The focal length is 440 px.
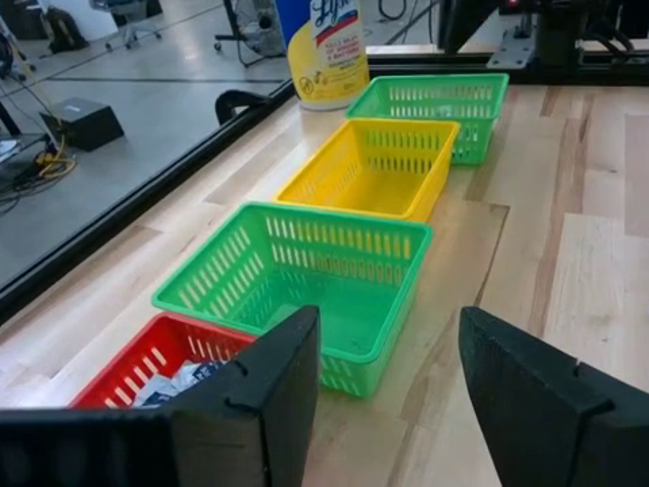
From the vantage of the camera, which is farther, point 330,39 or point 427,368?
point 330,39

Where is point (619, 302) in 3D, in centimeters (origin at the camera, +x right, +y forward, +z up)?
(19.3, 27.2, -3.8)

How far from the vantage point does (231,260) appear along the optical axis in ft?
1.082

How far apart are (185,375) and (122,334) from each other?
137 mm

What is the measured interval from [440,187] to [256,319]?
198 mm

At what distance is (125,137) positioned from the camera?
304.4cm

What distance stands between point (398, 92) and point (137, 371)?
410 millimetres

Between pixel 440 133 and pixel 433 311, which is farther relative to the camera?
pixel 440 133

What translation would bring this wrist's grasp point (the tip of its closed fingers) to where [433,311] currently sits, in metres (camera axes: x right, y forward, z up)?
(0.059, 0.190, -0.027)

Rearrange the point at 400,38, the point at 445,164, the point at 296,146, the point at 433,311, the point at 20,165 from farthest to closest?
the point at 400,38 → the point at 20,165 → the point at 296,146 → the point at 445,164 → the point at 433,311

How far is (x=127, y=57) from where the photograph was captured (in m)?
4.758

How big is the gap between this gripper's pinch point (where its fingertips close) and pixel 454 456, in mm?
153

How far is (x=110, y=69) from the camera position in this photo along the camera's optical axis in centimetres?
451.3

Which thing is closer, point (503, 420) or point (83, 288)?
point (503, 420)

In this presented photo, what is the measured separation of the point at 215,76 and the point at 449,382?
3.892 meters

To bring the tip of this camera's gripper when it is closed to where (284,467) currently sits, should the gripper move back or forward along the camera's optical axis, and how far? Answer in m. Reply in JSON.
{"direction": "back", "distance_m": 0.033}

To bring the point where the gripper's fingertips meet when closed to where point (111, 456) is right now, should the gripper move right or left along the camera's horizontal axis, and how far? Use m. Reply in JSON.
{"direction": "left", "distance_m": 0.035}

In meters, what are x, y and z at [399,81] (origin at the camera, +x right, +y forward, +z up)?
(0.088, 0.506, 0.188)

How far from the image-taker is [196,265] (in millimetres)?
304

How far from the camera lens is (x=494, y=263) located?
323mm

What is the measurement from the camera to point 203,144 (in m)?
0.554

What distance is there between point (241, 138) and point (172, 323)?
0.375m

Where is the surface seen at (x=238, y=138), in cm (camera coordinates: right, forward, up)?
(-11.2, 58.8, 13.8)

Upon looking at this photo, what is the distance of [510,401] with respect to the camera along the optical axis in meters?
0.076

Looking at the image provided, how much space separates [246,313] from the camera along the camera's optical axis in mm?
332

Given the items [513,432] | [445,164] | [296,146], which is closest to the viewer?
[513,432]

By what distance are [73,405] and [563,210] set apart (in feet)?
1.201
